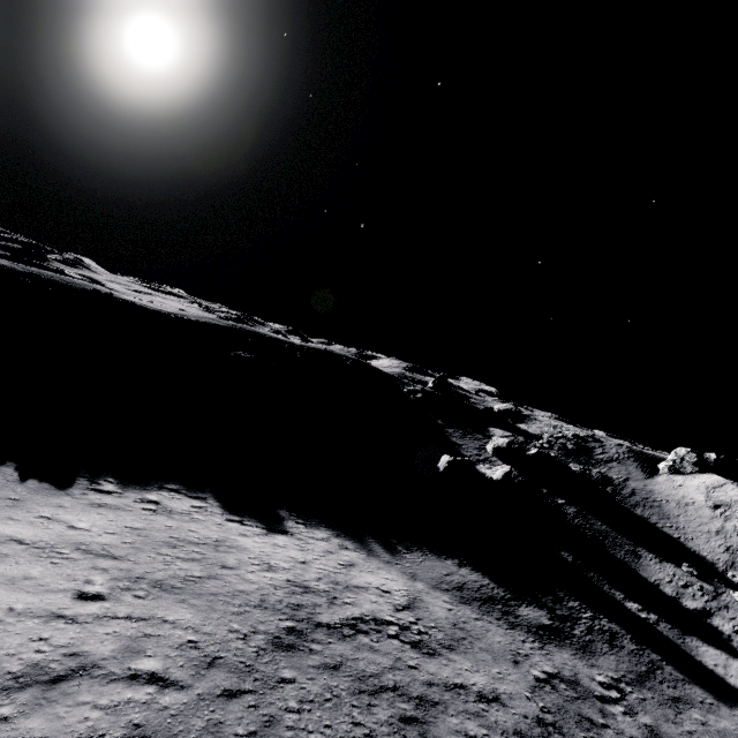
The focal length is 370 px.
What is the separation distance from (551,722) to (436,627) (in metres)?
4.62

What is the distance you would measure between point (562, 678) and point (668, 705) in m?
5.26

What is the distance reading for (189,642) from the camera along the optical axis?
1034 centimetres

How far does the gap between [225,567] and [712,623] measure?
27364 millimetres

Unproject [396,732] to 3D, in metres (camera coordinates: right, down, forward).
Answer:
(0.74, 9.89, 10.03)

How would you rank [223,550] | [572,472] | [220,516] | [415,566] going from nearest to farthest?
1. [223,550]
2. [220,516]
3. [415,566]
4. [572,472]

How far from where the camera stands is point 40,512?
1385cm

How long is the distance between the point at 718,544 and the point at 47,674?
38200 mm

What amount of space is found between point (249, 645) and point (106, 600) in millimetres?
4398

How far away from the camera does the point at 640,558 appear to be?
2597cm

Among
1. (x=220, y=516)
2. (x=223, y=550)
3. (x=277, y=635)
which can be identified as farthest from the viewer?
(x=220, y=516)

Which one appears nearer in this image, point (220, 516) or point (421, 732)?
point (421, 732)

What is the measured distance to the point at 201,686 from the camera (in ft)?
30.2

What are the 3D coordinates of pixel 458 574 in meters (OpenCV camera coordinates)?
(5.00, 11.52, 20.66)

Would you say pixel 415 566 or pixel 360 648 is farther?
pixel 415 566

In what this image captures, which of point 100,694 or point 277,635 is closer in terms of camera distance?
point 100,694

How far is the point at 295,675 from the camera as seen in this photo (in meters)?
10.6

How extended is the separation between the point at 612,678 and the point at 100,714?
20.1 meters

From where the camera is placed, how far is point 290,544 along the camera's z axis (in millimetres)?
17469

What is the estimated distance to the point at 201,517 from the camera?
17156 mm

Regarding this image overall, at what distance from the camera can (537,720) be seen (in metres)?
12.6

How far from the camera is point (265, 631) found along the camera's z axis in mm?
11711

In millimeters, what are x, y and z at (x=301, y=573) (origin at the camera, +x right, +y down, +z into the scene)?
(-2832, 8593, 15492)
